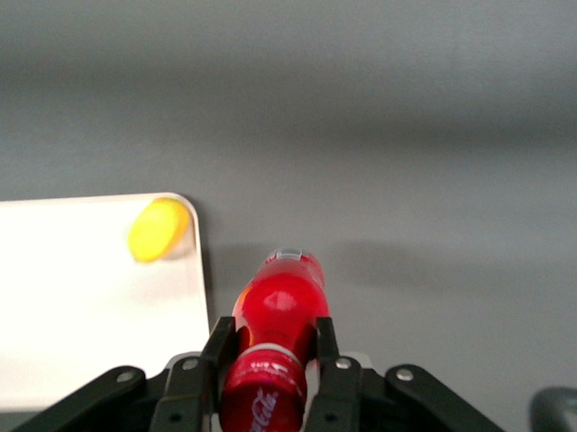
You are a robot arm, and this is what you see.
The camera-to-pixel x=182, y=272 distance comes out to 16.5 in.
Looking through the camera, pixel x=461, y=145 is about 15.4 in away.
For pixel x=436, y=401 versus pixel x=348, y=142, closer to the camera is pixel x=436, y=401.
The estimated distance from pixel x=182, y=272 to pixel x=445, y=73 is 14.9 in.
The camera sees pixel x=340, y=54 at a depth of 14.9 in.
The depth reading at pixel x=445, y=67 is 14.9 in.
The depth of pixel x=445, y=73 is 15.0 in.
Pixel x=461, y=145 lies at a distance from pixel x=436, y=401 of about 14.3 in.
